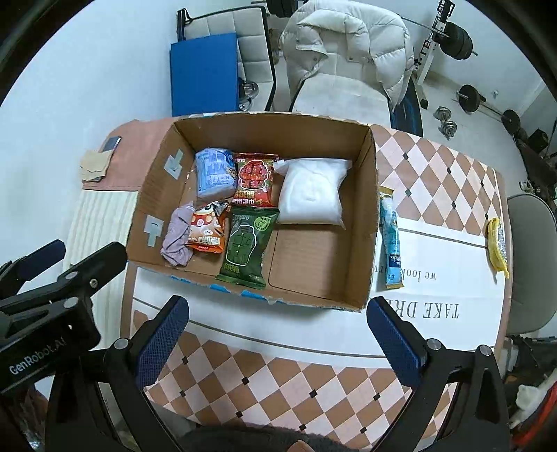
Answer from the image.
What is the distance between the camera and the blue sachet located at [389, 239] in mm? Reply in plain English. The depth of the blue sachet located at [389, 239] is 311 mm.
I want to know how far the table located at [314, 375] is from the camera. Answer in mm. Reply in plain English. The distance from the camera to the table located at [314, 375] is 295 mm.
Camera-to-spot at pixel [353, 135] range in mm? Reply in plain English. The distance from the camera to the spot at pixel [353, 135] is 285 mm.
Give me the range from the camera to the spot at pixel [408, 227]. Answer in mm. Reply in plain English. The distance from the camera to the spot at pixel [408, 227] is 330 mm.
